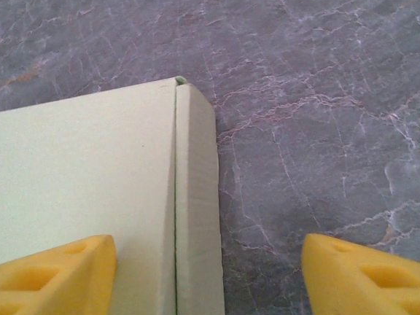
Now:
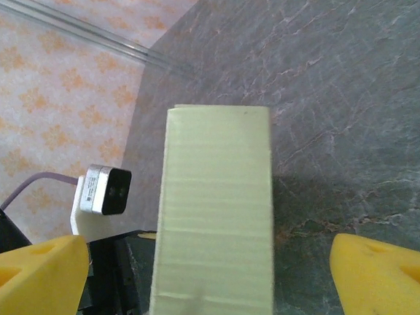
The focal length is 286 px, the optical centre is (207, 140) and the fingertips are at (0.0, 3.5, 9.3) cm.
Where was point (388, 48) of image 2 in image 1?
[152, 7]
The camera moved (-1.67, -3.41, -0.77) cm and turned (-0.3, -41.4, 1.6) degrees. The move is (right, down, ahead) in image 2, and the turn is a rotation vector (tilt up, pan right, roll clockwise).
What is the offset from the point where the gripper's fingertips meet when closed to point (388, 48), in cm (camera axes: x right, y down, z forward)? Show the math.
In image 1: (152, 7)
Lens distortion: small
Without the rotation = (152, 7) rotated by (0.3, 41.4, -1.6) degrees = (371, -14)
Disparity in y = -14 − 48 = -62 px
Pixels from centre = -14 − 140 = -154 px
Depth = (focal length × move down − pixels from centre × move ahead) ÷ disparity = (286 × (-3.41) − (-154) × (-0.77)) ÷ (-62) = (-975.26 − 118.58) ÷ (-62) = -1093.84 ÷ (-62) = 17.6 cm
Right of the camera = (x − centre x) × depth ÷ focal length = (388 − 207) × 17.6 ÷ 286 = 11.1 cm
Down from the camera = (y − centre y) × depth ÷ focal length = (48 − 140) × 17.6 ÷ 286 = -5.7 cm
Offset = (right, down, depth) − fingertips = (11.1, -5.7, 17.6) − (0.0, 3.5, 9.3) = (11.1, -9.2, 8.3) cm
Between the fingers? no
